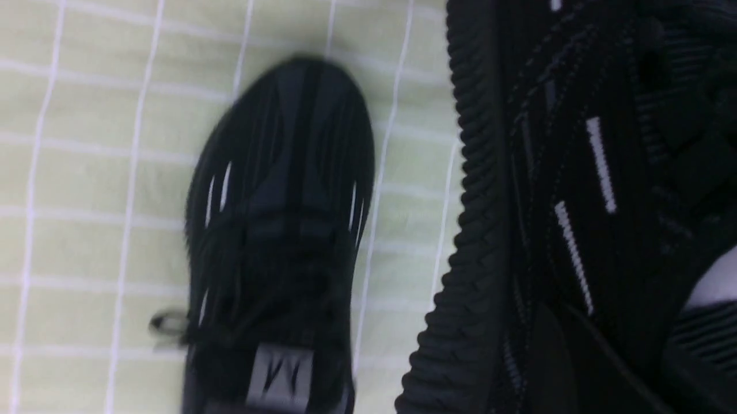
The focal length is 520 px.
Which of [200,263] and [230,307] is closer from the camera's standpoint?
[230,307]

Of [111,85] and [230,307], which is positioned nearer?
[230,307]

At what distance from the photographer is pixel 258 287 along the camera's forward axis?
0.242 metres

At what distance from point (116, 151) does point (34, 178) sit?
0.044 metres

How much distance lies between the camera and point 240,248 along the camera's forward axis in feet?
0.827

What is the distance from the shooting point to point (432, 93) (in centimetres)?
34.3

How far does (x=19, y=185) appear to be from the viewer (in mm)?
281

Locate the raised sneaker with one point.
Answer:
(576,200)

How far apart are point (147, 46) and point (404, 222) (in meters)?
0.185

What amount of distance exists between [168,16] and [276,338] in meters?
0.196

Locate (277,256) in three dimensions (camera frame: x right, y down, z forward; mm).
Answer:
(-45, 21, 250)

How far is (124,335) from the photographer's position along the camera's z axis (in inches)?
11.88

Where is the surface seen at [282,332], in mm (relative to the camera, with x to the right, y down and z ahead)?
(-39, 53, 231)

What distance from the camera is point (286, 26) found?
316 mm

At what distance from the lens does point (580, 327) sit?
0.331 feet

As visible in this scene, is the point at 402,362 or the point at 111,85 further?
the point at 402,362

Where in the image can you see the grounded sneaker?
[281, 230]

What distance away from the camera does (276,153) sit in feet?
0.879

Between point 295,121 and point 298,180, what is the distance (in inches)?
1.29
